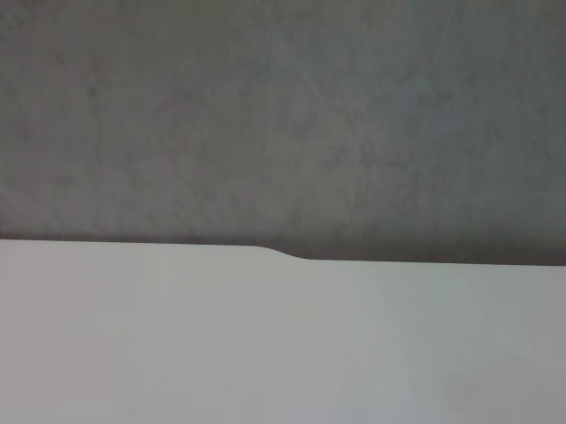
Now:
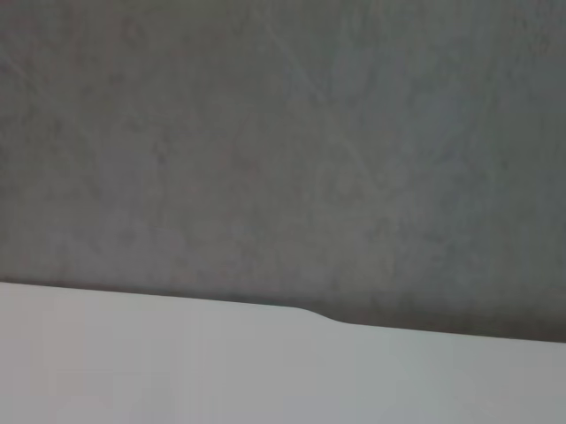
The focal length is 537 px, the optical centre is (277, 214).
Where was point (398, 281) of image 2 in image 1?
[361, 212]
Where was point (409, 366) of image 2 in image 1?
[373, 300]
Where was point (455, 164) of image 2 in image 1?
[419, 82]
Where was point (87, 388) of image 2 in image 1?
[24, 347]
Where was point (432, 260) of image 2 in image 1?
[397, 188]
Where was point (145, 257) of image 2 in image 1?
[87, 201]
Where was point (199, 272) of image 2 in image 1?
[148, 214]
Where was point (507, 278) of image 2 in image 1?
[475, 203]
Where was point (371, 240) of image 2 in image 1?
[331, 171]
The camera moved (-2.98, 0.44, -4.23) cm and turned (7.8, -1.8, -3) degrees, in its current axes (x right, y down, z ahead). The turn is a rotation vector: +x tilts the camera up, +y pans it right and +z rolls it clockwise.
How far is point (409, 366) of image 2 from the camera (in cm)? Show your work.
Match in image 1: (373, 300)
Lens distortion: small
Corrected for the turn = (373, 300) rotated by (-7.8, 1.8, 3) degrees = (387, 384)
Parallax in x = 387 - 409 = -22 px
Pixels from centre = 387 - 277 = 110 px
Depth = (focal length * move right - pixels from centre * move ahead) / parallax = (537 * (-2.98) - 110 * (-4.23)) / (-22) = (-1600.26 - (-465.3)) / (-22) = -1134.96 / (-22) = 51.6 cm
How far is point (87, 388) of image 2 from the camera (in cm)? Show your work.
Match in image 1: (24, 347)
Lens distortion: small
Corrected for the turn = (24, 347) rotated by (-7.8, 1.8, 3) degrees = (25, 411)
Parallax in x = 25 - 87 = -62 px
Pixels from centre = 25 - 277 = -252 px
Depth = (focal length * move right - pixels from centre * move ahead) / parallax = (537 * (-2.98) - (-252) * (-4.23)) / (-62) = (-1600.26 - 1065.96) / (-62) = -2666.22 / (-62) = 43.0 cm
